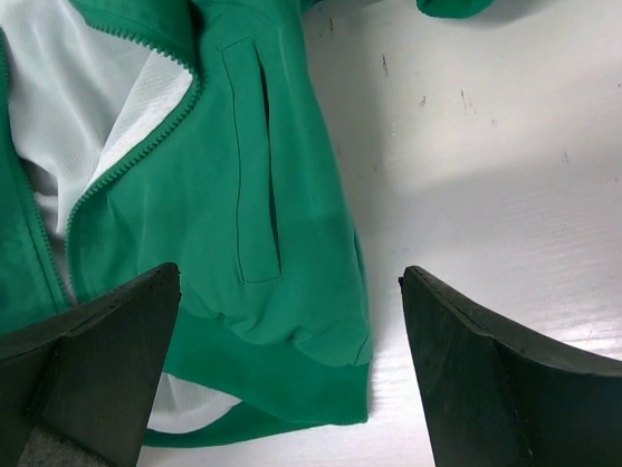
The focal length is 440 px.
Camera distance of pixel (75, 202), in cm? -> 27.2
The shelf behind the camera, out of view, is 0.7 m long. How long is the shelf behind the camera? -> The shelf behind the camera is 0.7 m long.
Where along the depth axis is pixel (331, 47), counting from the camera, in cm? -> 23.8
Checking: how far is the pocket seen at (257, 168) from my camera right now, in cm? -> 20.9
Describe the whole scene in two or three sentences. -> A green garment with a zip and a pale lining lies open on a light, scuffed surface. Two dark gripper fingers reach in from the bottom corners of the view.
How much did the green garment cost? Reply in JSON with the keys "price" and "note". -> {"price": null, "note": "The price can't be told from the photo."}
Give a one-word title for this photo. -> Garment
